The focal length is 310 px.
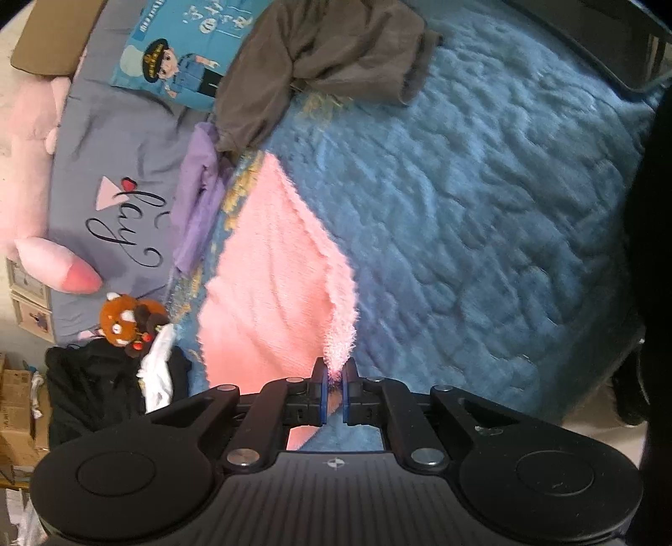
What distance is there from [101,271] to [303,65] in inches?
32.80

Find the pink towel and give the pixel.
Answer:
(273,269)

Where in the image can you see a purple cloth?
[202,198]

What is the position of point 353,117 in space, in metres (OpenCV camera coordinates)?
(0.013, -0.145, 0.231)

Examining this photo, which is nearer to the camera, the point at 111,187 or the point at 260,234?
the point at 260,234

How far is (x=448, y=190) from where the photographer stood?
0.17 metres

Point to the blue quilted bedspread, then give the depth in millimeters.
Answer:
[483,210], 149 millimeters

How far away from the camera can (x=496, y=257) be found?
0.14 metres

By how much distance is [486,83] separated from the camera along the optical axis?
0.14 m

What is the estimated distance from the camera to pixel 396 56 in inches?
7.22

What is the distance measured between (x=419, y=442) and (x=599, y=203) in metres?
0.13

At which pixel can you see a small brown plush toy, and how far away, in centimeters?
(126,324), 69.9 centimeters

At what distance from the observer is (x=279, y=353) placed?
25.5cm

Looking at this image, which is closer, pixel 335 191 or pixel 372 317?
pixel 372 317

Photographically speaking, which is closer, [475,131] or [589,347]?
[589,347]

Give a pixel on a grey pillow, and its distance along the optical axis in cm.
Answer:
(122, 139), 54.5 cm

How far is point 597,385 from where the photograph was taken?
0.11m

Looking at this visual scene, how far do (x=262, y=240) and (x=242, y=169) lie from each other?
0.567ft

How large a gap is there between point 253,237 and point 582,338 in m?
0.30

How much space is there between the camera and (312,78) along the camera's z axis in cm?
26.5

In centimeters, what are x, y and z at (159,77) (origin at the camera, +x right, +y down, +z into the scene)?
(-35.3, -42.7, 43.6)

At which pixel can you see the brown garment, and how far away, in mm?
(319, 55), 239 mm

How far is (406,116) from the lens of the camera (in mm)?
189
